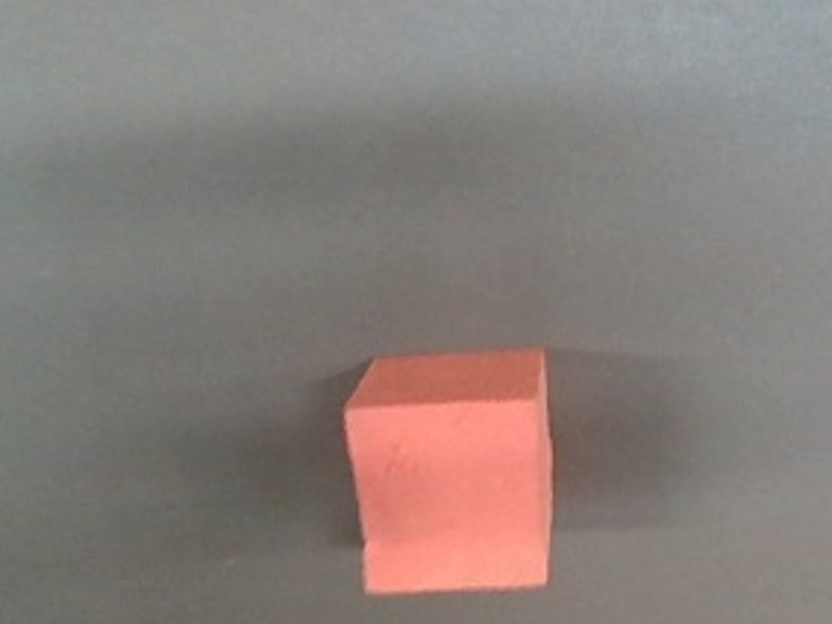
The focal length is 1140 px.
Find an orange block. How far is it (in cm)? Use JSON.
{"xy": [448, 469], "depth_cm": 35.8}
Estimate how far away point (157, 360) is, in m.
0.401
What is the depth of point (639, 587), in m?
0.427
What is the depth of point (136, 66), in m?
0.368
